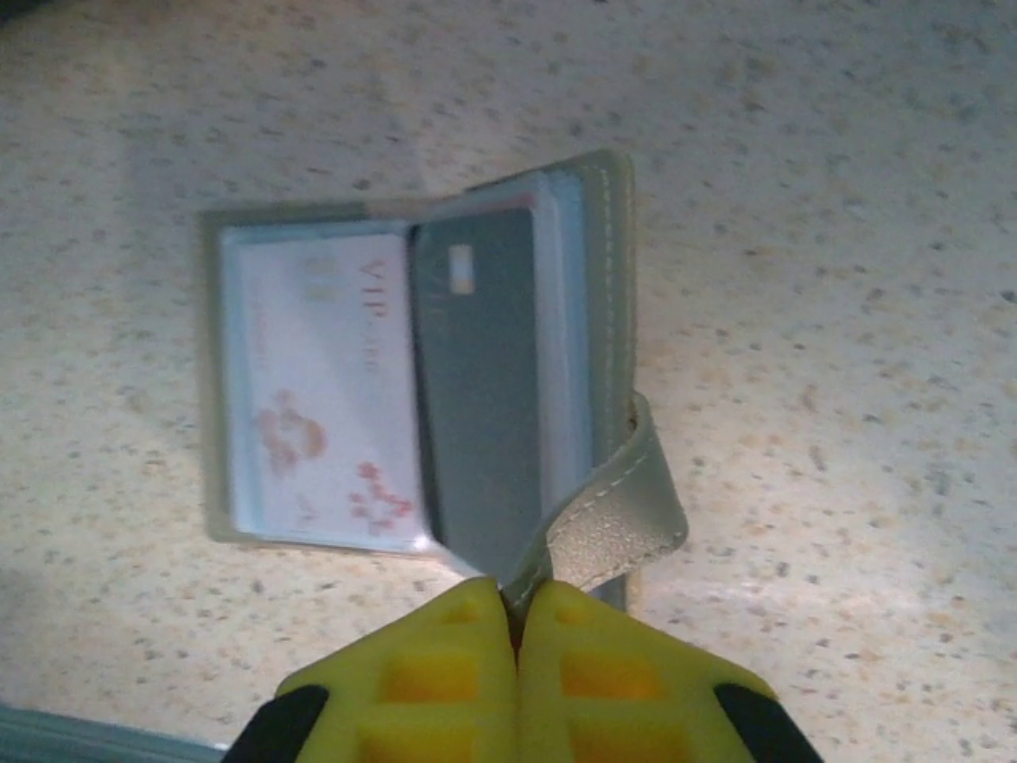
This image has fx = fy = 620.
If the image were displayed upside down on a monitor, which of the dark VIP card seen at (471, 261) or the pale VIP card seen at (326, 429) would a viewer see further up the screen? Return JSON.
Answer: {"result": "the pale VIP card"}
Which side edge of the image is the pale VIP card seen at (326, 429) close to, left or right? Return JSON.
Answer: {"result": "left"}
